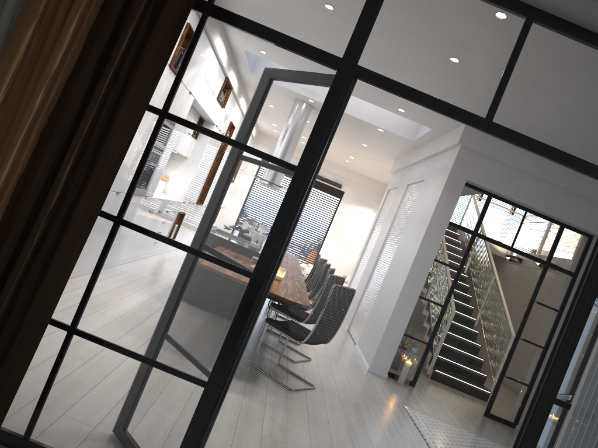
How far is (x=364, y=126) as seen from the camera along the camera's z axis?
8.95 m

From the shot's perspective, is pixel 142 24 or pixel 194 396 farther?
pixel 194 396

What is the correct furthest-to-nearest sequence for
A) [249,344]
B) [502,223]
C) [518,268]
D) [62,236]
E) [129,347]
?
[518,268] → [502,223] → [249,344] → [129,347] → [62,236]

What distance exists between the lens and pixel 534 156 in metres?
6.50

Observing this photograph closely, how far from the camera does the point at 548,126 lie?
2336 millimetres

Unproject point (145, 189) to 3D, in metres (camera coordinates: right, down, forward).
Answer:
(-0.68, -0.09, 2.30)

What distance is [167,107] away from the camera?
2297 mm

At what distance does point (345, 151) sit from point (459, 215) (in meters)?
5.80

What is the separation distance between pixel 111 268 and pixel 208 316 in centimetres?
48

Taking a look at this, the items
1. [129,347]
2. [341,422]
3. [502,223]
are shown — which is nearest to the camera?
[129,347]

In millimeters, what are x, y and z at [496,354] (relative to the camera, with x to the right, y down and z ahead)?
(3050, 2238, 8011)

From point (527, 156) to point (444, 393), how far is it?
3.34 meters

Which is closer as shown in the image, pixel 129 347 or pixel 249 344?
pixel 129 347

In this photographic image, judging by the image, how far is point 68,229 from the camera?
1.90 m

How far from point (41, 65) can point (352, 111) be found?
22.6 ft

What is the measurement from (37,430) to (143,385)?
19.7 inches

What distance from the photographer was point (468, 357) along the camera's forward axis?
8243mm

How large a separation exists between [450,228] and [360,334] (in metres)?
2.22

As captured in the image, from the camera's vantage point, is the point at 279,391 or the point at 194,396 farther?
the point at 279,391

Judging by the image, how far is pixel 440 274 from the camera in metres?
6.70

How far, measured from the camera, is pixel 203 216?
230 cm

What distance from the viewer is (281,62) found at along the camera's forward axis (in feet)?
7.60

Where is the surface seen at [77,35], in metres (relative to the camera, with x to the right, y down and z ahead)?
(-0.86, -0.68, 2.01)
